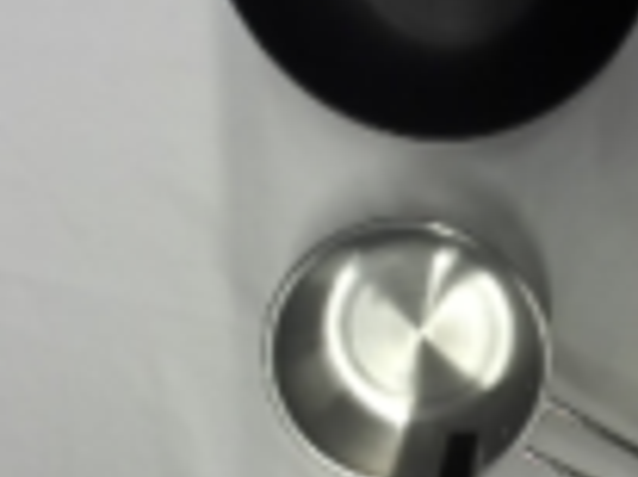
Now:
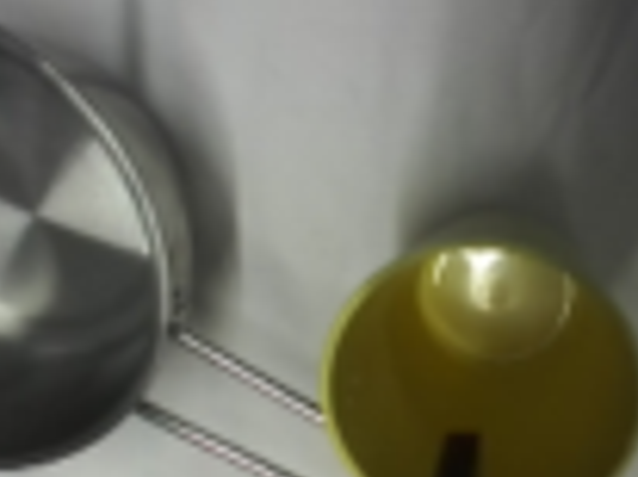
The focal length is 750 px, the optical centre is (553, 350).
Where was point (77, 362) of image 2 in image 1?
[445, 426]
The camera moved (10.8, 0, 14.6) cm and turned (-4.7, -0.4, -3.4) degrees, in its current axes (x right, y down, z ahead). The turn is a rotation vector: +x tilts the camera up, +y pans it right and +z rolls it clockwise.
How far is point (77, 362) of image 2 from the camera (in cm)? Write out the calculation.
In image 1: (445, 426)
Lens distortion: small
Corrected for the turn = (445, 426) rotated by (4.7, 0.4, 3.4) degrees = (448, 358)
Shift in x = 448 - 77 = 371 px
Pixels from centre = 448 - 553 = -105 px
Depth = (focal length · move right - pixels from centre · move ahead) / shift = (750 · 10.8 - (-105) · 14.6) / 371 = (8100 - (-1533)) / 371 = 9633 / 371 = 26.0 cm
